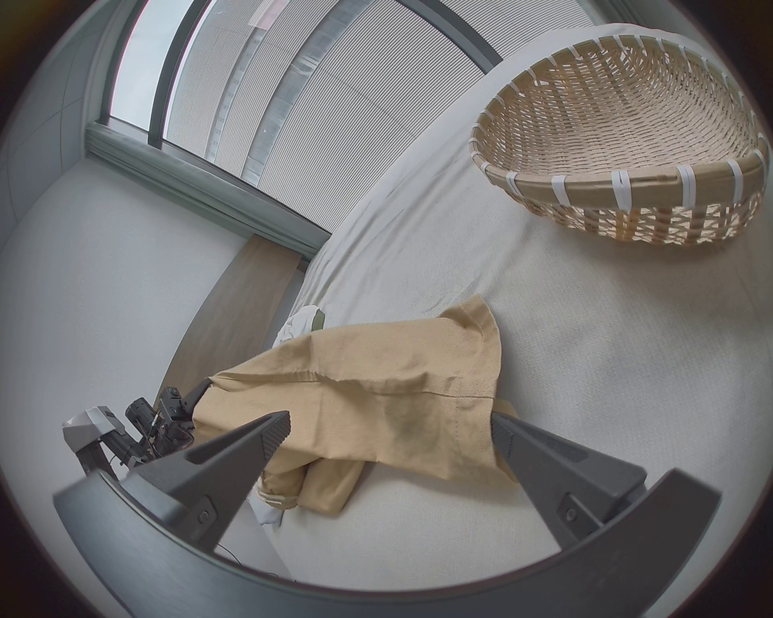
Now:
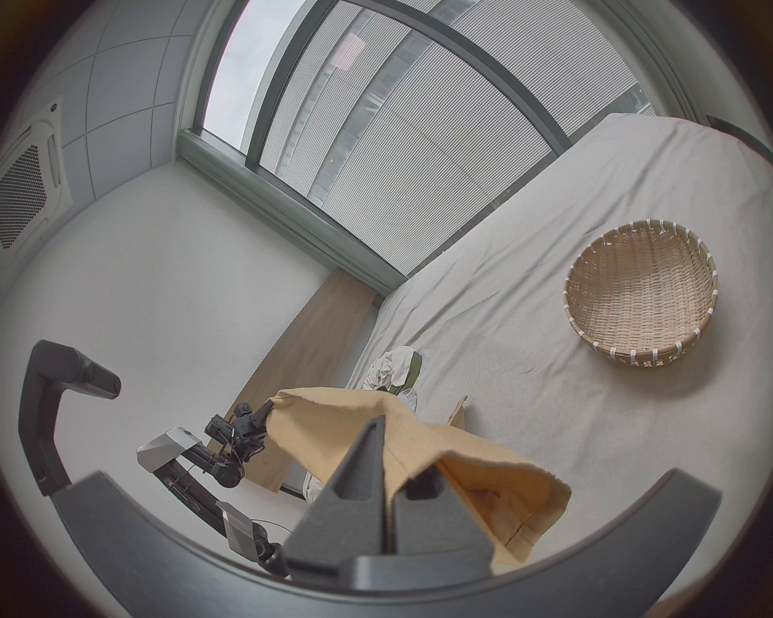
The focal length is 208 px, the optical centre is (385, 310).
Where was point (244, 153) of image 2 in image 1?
[147, 130]
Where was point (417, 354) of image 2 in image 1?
[320, 312]
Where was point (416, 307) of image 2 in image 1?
[330, 260]
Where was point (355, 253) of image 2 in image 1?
[268, 214]
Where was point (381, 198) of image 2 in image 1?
[288, 146]
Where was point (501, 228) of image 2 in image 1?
[419, 149]
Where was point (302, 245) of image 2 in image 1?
[213, 216]
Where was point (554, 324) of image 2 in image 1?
[475, 221]
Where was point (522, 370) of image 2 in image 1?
[426, 305]
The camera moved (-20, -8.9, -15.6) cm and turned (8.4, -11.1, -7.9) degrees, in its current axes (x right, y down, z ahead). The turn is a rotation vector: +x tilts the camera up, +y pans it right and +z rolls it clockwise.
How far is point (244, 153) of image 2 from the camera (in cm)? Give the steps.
In image 1: (147, 130)
Lens distortion: too large to triangulate
Depth ≈ 130.6 cm
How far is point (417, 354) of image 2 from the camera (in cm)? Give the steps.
In image 1: (320, 312)
Lens distortion: small
Corrected for the turn = (320, 312) rotated by (-8.4, 11.1, 7.9) degrees = (360, 336)
Disparity in x = 360 − 417 = -57 px
Pixels from centre = 360 − 385 = -25 px
Depth = (focal length × move right − pixels from centre × move ahead) / disparity = (208 × (-20) − (-25) × (-15.6)) / (-57) = (-4160 − 390) / (-57) = -4550 / (-57) = 79.8 cm
